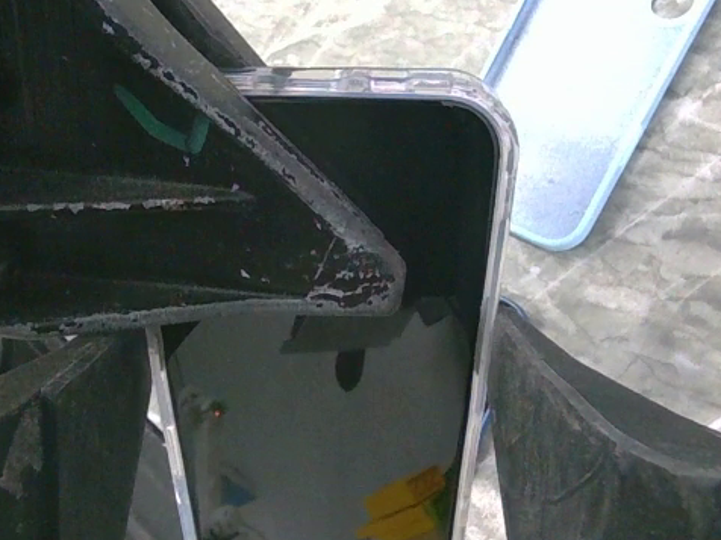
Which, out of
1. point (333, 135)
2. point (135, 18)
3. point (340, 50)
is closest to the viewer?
point (135, 18)

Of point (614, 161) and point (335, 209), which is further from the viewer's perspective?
point (614, 161)

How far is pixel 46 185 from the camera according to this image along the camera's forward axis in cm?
10.7

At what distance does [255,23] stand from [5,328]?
312mm

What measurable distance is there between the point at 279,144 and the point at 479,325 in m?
0.058

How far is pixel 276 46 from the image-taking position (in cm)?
37.2

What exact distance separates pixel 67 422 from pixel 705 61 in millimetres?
275

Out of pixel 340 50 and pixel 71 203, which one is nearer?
pixel 71 203

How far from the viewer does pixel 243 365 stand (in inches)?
5.89

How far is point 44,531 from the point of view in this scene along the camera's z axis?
0.091 metres

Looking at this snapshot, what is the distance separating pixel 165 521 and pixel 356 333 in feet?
0.854

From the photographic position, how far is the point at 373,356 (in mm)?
147

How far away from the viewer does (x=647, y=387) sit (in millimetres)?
260

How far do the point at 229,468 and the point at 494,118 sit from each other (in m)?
0.106

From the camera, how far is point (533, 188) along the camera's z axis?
0.290 metres

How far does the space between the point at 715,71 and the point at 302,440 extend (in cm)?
22.7

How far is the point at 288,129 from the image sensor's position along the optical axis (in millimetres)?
116

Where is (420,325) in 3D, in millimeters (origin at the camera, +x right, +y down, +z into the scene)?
(13, 12, 143)

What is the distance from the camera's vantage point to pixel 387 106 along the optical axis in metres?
0.116

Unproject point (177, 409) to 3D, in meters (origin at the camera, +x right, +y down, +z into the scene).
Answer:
(-0.043, 0.032, 0.154)

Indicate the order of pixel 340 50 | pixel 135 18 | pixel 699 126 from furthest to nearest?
1. pixel 340 50
2. pixel 699 126
3. pixel 135 18

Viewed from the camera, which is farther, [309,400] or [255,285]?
[309,400]

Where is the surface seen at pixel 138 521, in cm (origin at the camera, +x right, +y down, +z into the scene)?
(-12.1, 13.6, 36.0)
